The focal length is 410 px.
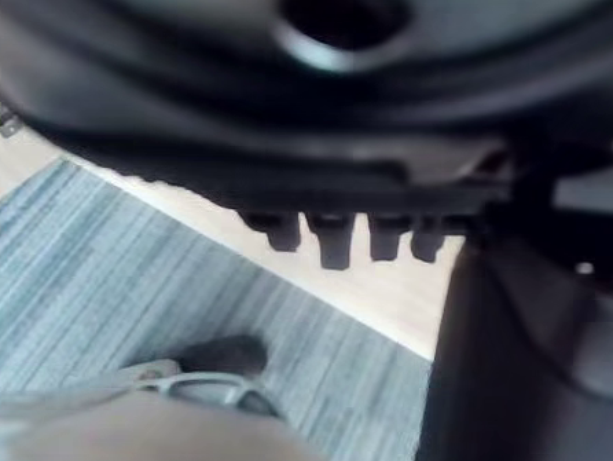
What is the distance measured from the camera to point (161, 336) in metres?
0.597

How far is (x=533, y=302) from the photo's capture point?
4.1 centimetres

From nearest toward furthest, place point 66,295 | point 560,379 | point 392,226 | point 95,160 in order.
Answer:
point 560,379
point 95,160
point 392,226
point 66,295

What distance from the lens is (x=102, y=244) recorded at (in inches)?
24.45

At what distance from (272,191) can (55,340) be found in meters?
0.625

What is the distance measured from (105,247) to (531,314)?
652 millimetres

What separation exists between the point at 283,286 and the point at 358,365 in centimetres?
17.1

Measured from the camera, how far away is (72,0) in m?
0.052

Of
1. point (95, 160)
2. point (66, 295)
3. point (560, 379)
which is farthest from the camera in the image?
point (66, 295)

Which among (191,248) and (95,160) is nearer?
(95,160)

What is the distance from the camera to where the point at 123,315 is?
1.961 feet

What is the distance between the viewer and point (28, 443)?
0.121 m

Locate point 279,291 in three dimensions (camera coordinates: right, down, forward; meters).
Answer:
(-0.040, 0.096, 0.642)

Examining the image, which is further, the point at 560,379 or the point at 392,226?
the point at 392,226

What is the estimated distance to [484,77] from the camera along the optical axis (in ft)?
0.155

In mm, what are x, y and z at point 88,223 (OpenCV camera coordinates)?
(-294, -4, 626)

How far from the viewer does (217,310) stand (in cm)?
61.9

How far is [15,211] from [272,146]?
26.59 inches

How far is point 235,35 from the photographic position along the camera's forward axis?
0.051 meters

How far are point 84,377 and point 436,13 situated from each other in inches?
25.17

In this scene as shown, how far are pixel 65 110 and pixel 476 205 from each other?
55mm

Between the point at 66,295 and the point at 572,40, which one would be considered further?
the point at 66,295

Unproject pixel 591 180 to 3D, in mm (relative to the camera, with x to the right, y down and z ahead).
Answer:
(37, -7, 49)
